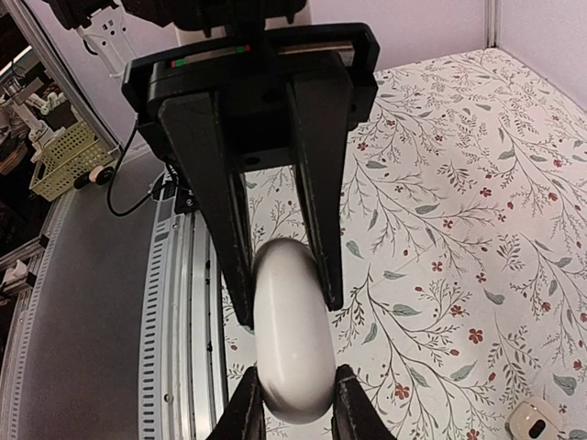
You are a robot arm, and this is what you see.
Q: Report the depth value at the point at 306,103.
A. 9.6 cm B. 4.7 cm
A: A. 9.6 cm
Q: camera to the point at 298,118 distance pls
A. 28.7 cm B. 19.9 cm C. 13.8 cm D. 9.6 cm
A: D. 9.6 cm
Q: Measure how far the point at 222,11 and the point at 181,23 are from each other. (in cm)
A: 1.1 cm.
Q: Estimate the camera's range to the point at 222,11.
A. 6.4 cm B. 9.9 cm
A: A. 6.4 cm
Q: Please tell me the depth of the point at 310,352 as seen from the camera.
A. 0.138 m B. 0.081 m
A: B. 0.081 m
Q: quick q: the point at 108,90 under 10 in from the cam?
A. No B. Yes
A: A. No
